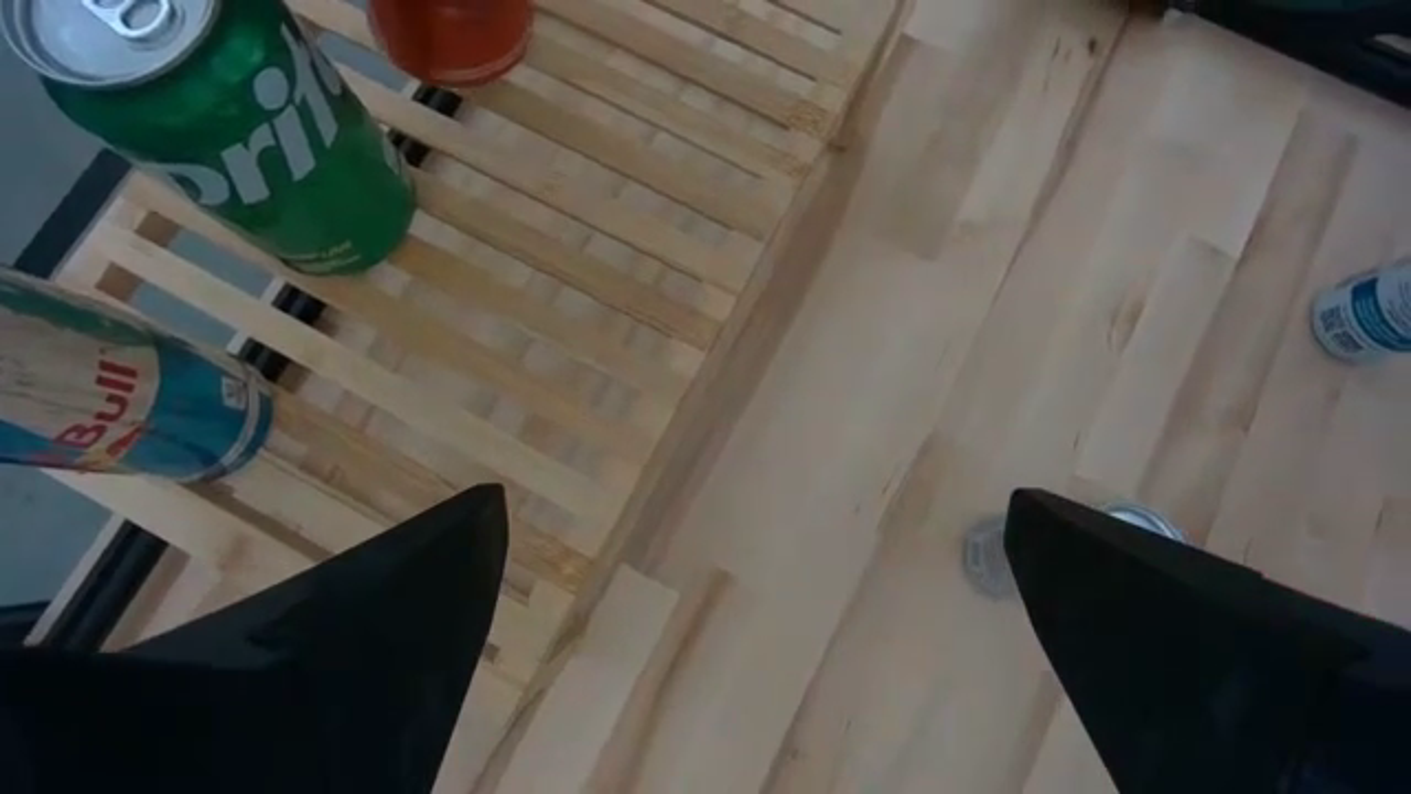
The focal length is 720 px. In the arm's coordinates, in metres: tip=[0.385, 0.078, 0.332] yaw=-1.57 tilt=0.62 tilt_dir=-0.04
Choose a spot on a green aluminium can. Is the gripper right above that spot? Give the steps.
Green aluminium can: at (192, 78)
Spot straight below the gripper: (716, 583)
Error right in the picture ≈ -0.142 m
Error up in the picture ≈ 0.119 m
Picture right, in the arm's axes = (cos(yaw), sin(yaw)) = (cos(-1.57), sin(-1.57)) = (0.001, -1.000)
Picture up, in the arm's axes = (-sin(yaw), cos(yaw)) = (1.000, 0.001)
Move = error right · picture right + error up · picture up = -0.142 · (0.001, -1.000) + 0.119 · (1.000, 0.001) = (0.119, 0.142) m
Goal = tip + move = (0.385, 0.078) + (0.119, 0.142) = (0.504, 0.220) m
Distance to move = √(0.119² + 0.142²) = 0.185 m
Lined up (within 0.02 m)? 0.185 ≥ 0.02, so no
